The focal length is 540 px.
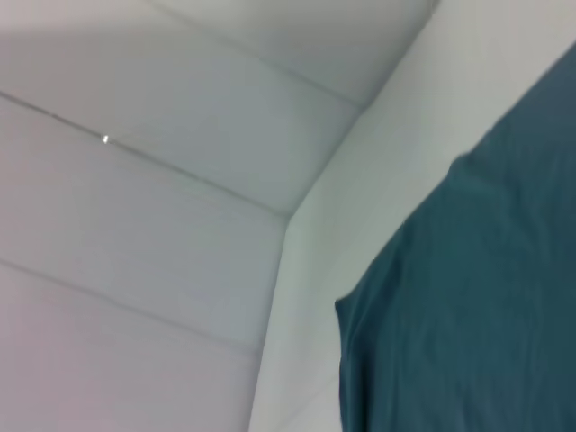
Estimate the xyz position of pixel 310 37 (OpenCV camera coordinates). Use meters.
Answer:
(0.032, -0.339, 1.029)

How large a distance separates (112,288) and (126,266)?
6.0 centimetres

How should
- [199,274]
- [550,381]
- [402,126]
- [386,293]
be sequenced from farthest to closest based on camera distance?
1. [199,274]
2. [402,126]
3. [386,293]
4. [550,381]

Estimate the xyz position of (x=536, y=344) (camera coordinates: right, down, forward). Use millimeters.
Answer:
(183, 96, 415)

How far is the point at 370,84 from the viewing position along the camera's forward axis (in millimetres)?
1092

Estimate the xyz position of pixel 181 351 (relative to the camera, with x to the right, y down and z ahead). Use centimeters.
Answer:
(-23.4, 27.9, 114.0)

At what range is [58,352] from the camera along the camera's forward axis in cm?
103.6

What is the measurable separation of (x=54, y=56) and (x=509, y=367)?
1.060m

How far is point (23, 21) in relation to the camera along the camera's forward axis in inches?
42.23

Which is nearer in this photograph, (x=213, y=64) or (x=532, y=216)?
(x=532, y=216)

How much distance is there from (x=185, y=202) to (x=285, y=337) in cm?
46.4

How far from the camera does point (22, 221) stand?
1148 millimetres

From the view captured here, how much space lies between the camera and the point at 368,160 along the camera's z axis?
993 mm

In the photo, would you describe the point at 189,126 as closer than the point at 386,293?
No

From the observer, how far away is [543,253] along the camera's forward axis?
1.467 ft

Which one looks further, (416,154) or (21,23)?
(21,23)

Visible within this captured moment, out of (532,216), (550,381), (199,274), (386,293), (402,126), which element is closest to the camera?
(550,381)

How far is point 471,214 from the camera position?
0.577 metres

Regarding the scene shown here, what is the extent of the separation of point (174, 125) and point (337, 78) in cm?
39.4

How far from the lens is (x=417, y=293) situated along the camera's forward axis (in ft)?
2.068

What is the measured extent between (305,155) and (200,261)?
0.351 m

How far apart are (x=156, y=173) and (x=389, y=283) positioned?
0.819m

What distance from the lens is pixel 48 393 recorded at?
0.987 meters
